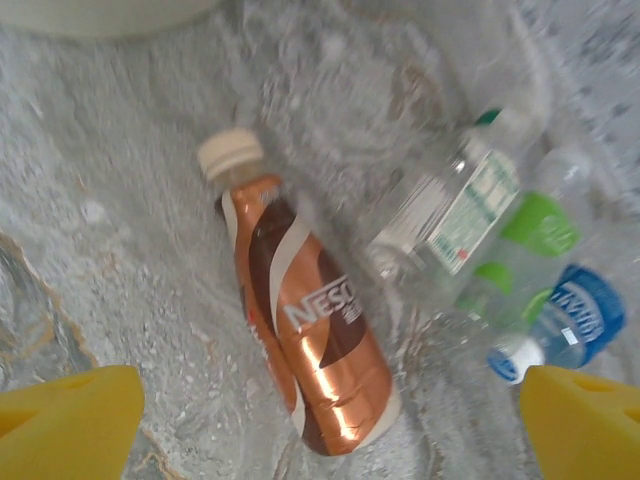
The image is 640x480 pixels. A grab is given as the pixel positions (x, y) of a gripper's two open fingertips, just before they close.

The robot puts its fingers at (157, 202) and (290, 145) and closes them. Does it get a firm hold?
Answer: No

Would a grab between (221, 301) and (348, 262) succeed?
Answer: Yes

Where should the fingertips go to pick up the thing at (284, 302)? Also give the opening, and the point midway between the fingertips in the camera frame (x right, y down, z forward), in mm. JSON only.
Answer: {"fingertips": [[219, 312], [345, 253]], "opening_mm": 73, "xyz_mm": [-20, 21, 201]}

